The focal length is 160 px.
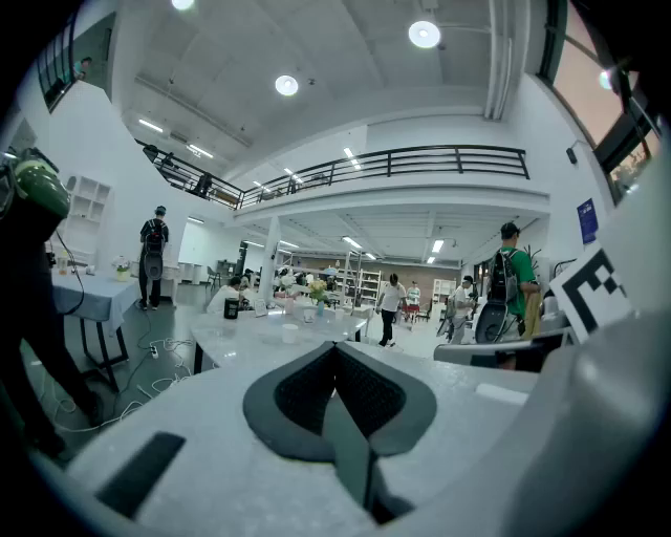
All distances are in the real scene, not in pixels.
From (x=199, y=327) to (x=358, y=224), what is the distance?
165.77 inches

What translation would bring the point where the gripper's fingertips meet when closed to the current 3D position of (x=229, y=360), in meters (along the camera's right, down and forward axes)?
(-0.362, 0.267, 0.311)

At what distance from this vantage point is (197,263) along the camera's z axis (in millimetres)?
4270

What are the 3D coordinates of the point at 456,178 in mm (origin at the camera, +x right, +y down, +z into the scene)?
(1796, -1271, 1847)

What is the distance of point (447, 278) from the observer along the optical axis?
516.2 cm

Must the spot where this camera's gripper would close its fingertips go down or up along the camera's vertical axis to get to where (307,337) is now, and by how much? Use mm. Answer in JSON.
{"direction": "down", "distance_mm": 327}

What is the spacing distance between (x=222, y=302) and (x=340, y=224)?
343.4cm

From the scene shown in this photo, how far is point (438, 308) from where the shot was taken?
5.11 meters

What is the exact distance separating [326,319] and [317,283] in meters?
0.30

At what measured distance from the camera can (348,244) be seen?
5.19 m

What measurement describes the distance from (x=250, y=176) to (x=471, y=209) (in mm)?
7111

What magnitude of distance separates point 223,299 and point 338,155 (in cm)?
494.6

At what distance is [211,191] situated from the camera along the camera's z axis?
13.623ft

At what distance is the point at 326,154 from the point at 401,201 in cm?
354.9

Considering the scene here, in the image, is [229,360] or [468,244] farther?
[468,244]

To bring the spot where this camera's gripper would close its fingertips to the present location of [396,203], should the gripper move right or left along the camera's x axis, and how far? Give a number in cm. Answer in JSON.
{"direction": "right", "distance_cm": 97.3}

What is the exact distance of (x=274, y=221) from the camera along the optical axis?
375.7cm

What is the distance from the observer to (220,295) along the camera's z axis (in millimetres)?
2080

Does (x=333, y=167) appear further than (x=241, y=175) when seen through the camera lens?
No

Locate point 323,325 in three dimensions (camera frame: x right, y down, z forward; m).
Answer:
(-0.081, 0.410, 1.014)

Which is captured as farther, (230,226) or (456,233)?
(230,226)

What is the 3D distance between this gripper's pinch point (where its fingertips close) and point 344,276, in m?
2.59

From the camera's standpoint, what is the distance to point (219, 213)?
4416 millimetres

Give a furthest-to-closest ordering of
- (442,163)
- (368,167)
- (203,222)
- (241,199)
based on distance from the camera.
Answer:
(241,199)
(203,222)
(368,167)
(442,163)

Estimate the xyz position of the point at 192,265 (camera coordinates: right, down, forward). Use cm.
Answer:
(-463.5, 5.5, 410.5)

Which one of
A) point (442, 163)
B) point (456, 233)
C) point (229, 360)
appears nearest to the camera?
point (229, 360)

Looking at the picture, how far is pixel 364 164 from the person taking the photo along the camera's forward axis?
2.97m
